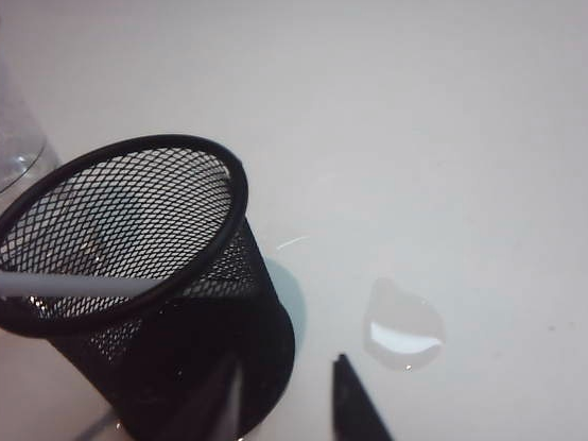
- Horizontally speaking, is the holder at (126,251) right of the tool tip? Reply YES or NO.
- NO
- pointing line of jaws within 0.05 metres of the straw at (73,285)
Reply YES or NO.
- NO
- Estimate the distance between the camera and the straw at (73,285).
- 0.157 metres
- The holder at (126,251) is how far from the camera?
- 0.220 metres
